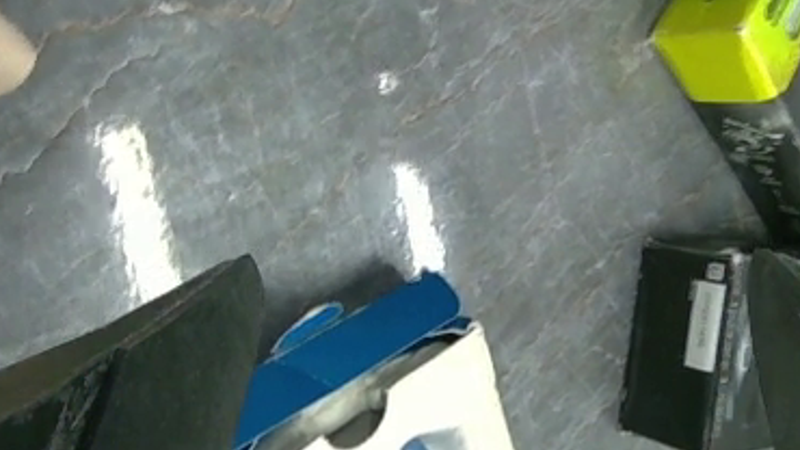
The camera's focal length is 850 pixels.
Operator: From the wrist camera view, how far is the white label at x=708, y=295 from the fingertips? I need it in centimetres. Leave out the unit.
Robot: 26.3
